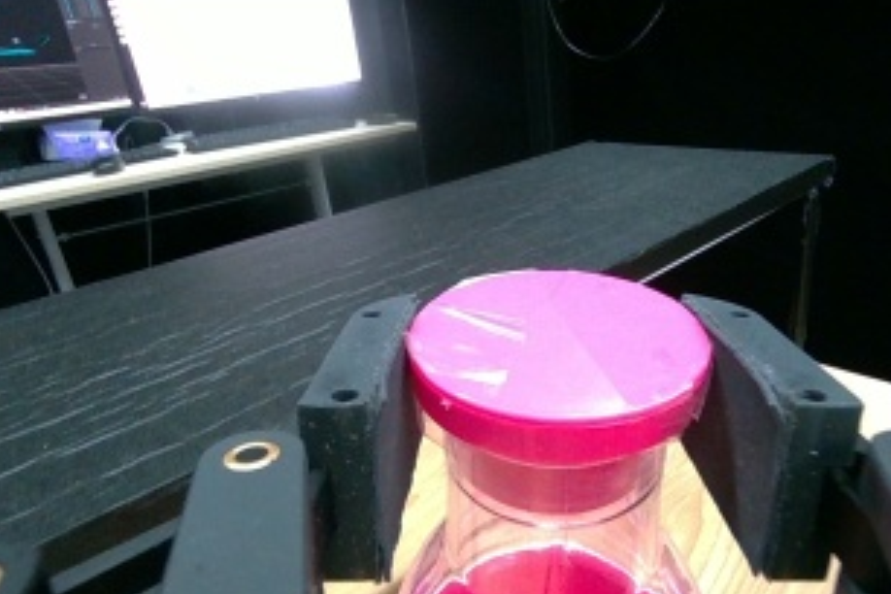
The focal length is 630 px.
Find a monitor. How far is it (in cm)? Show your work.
Pixel: (234, 27)
Edge pixels: (120, 38), (351, 10)
Size in the image = sqrt((351 - 120)^2 + (38 - 10)^2) = 233 px
Physical size ≈ 60.7 cm
Depth = focal length * physical size / size in the image = 630 * 60.7 / 233 = 164.1 cm
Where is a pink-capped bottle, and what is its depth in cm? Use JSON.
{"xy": [560, 356], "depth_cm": 8.2}
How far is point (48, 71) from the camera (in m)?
1.486
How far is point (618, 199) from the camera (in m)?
0.367
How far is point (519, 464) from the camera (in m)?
0.075
